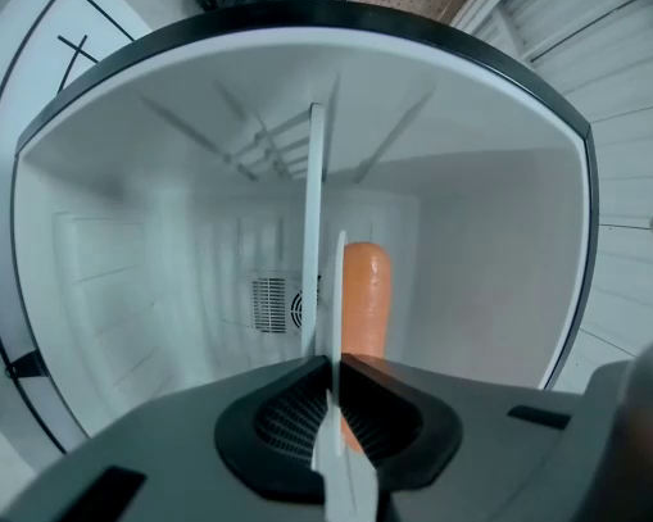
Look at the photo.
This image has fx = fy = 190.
<question>What is the depth value of the spot at pixel x=244, y=248 (inches)? No need to be exact.</question>
<answer>approximately 10 in</answer>
<question>Work out whether the spot at pixel x=282, y=307 or the spot at pixel x=358, y=85 is the more distant one.</question>
<answer>the spot at pixel x=282, y=307</answer>
<question>Quick one: depth of the spot at pixel x=175, y=302 (inches)? No need to be exact.</question>
<answer>approximately 10 in</answer>
<question>camera to the spot at pixel x=275, y=230 distance pls
I need it in inches. No need to be exact.</question>
<answer>approximately 10 in</answer>
<question>Find the depth of the spot at pixel x=339, y=199. I need it in inches. No need to be exact.</question>
<answer>approximately 10 in</answer>
